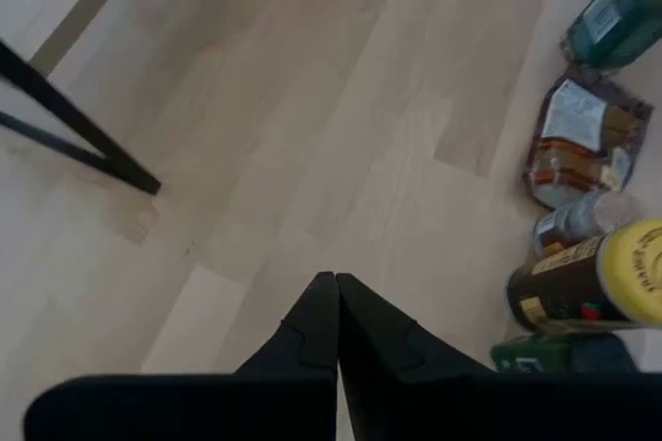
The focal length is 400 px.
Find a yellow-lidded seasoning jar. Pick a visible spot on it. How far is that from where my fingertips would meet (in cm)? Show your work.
Where the fingertips would meet: at (338, 293), depth: about 11.0 cm
Yellow-lidded seasoning jar: at (611, 286), depth: about 17.5 cm
Ahead = object depth - fingertip depth = 17.5 - 11.0 = 6.5 cm
Right of the fingertips: about 12.7 cm
Down from the fingertips: about 0.8 cm
Total distance = sqrt(ahead^2 + right^2 + down^2) = sqrt(6.5^2 + 12.7^2 + 0.8^2) = 14.3 cm
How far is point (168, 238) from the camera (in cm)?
29.2
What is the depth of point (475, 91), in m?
0.32
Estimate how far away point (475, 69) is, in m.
0.33
